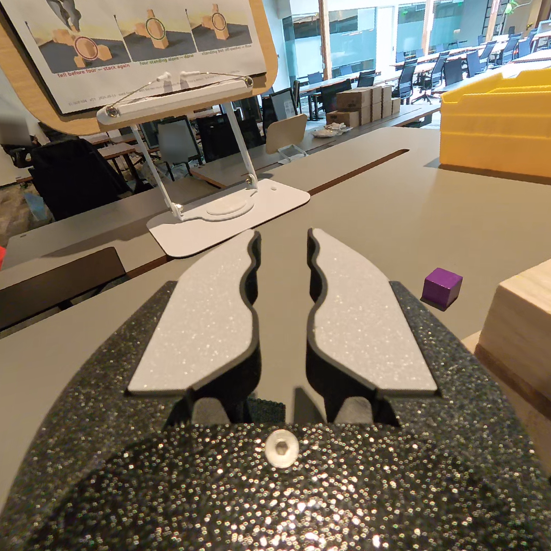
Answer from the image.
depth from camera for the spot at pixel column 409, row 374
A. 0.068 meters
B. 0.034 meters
A

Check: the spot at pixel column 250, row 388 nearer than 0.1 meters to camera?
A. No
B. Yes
B

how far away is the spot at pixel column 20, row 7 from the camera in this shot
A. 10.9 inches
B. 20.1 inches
A

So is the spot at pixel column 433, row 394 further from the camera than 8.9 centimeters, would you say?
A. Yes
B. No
B

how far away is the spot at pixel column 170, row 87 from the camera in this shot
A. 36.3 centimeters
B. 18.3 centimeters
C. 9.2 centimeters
A

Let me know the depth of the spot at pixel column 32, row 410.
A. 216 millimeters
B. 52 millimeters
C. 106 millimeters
A

